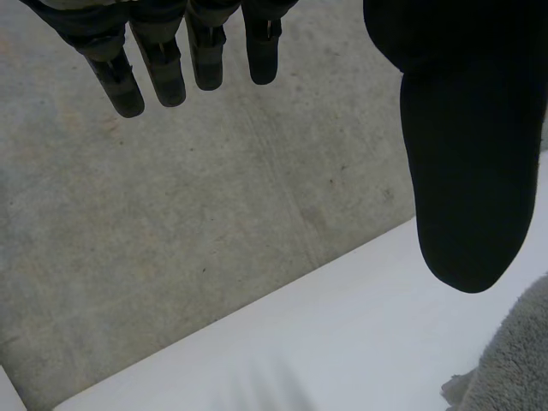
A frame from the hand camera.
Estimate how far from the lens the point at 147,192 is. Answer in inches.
24.2
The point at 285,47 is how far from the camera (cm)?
67.3
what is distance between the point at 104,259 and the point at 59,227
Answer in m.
0.094
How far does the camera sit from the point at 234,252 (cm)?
65.5
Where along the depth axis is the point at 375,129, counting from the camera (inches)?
28.6
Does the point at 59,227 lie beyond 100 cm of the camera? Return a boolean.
False
